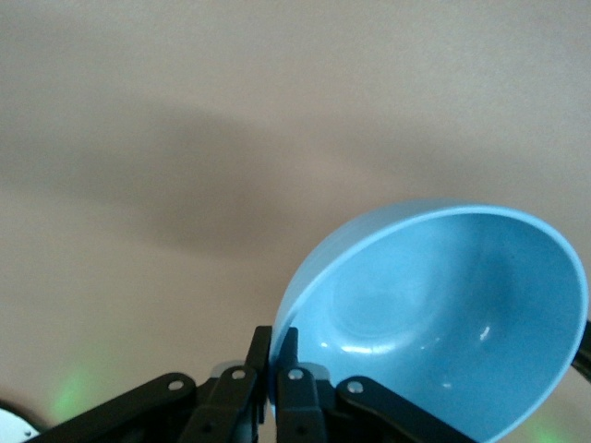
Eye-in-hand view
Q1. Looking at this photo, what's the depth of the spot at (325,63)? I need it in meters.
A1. 0.303 m

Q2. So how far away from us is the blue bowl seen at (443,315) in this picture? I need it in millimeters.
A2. 189 mm

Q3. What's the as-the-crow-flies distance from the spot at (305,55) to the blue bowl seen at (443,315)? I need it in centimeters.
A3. 23.2 cm

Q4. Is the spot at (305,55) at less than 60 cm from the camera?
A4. yes

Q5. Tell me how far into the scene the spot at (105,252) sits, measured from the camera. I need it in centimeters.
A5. 36.8 cm

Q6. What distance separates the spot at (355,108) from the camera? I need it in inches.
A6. 12.7 in

